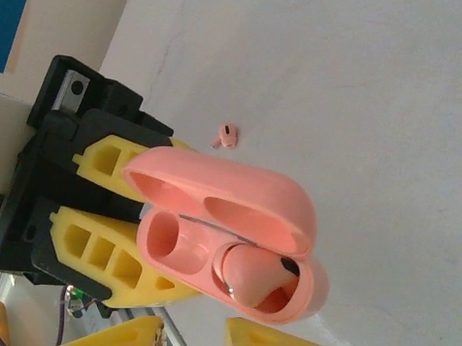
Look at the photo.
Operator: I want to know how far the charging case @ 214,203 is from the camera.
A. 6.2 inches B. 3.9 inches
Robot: B
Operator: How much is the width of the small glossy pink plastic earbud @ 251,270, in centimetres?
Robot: 1.5 centimetres
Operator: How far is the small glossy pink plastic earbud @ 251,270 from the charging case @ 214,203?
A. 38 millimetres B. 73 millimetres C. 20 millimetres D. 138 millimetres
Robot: C
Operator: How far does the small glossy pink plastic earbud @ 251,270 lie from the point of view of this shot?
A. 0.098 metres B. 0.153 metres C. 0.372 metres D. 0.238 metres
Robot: A
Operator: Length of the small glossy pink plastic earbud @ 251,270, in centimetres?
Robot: 2.2 centimetres
